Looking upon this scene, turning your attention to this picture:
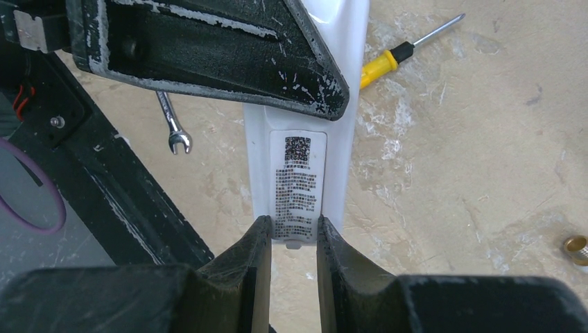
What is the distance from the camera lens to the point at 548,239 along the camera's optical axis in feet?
0.879

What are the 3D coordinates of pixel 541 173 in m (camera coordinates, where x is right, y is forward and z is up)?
(0.213, 0.262, -0.003)

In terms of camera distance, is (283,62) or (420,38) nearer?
(283,62)

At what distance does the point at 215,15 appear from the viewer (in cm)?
9.1

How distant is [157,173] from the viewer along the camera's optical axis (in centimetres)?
32.3

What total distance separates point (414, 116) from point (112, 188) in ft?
1.081

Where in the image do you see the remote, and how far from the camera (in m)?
(297, 181), 0.140 m

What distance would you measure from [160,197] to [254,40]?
280 millimetres

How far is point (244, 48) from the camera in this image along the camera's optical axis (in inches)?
3.86

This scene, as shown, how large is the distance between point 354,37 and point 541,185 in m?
0.257

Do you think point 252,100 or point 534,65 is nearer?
point 252,100

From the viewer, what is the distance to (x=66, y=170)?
343mm

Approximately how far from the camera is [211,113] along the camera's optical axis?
305mm

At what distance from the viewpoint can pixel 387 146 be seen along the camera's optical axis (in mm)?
281

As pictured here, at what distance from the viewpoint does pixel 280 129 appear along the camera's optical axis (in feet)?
0.429

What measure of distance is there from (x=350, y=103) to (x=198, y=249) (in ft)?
0.886

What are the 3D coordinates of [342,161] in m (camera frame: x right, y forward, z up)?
(0.020, 0.139, 0.004)

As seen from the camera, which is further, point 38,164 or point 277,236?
point 38,164
